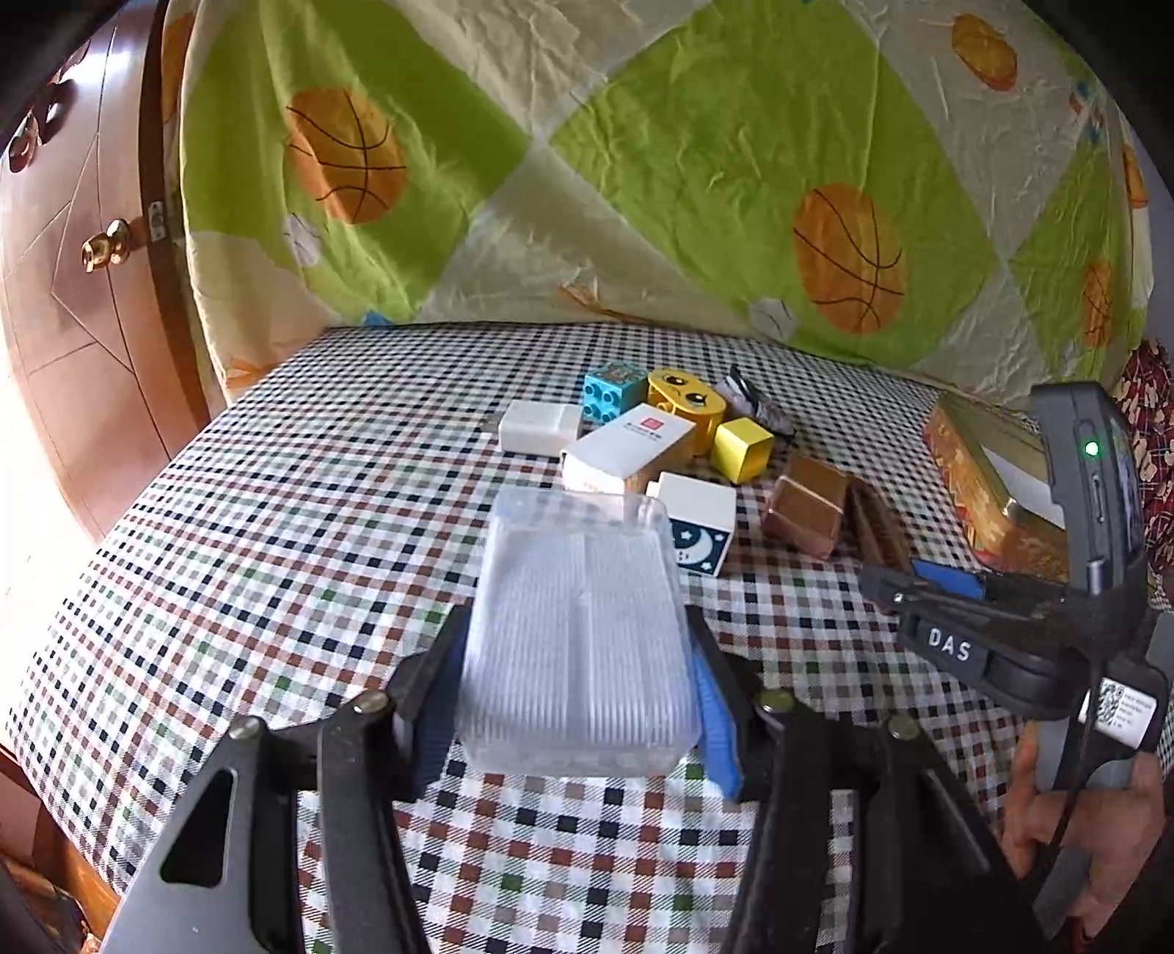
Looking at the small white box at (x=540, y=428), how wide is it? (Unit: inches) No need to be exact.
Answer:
I'd estimate 2 in.
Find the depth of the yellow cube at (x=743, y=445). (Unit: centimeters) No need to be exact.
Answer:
It's 25 cm away.
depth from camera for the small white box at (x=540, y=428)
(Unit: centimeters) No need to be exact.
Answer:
It's roughly 26 cm from the lens.
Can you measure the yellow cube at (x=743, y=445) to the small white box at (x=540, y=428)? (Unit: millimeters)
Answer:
It comes to 120 mm.
